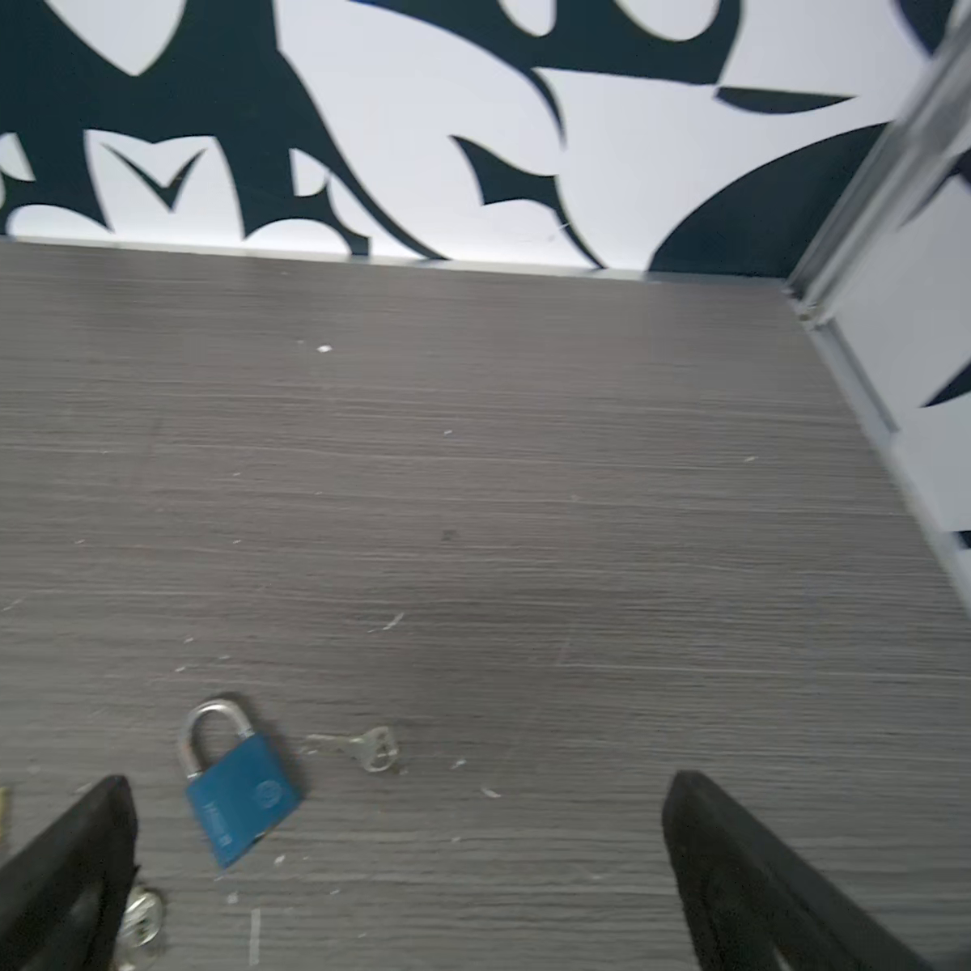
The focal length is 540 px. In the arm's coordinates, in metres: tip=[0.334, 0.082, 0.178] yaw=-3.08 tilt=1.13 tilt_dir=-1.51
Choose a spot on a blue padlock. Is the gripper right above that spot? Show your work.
Blue padlock: pixel (243, 797)
Spot straight below the gripper: (403, 886)
Offset right in the picture ≈ -0.068 m
Offset up in the picture ≈ 0.028 m
Picture right, in the arm's axes = (cos(yaw), sin(yaw)) = (cos(-3.08), sin(-3.08)) = (-0.998, -0.062)
Picture up, in the arm's axes = (-sin(yaw), cos(yaw)) = (0.062, -0.998)
Move = offset right × picture right + offset up × picture up = -0.068 × (-0.998, -0.062) + 0.028 × (0.062, -0.998) = (0.070, -0.024) m
Goal = tip + move = (0.334, 0.082) + (0.070, -0.024) = (0.404, 0.058) m
Length of the move = √(0.070² + (-0.024)²) = 0.074 m
Lined up (within 0.02 m)? 0.074 ≥ 0.02, so no
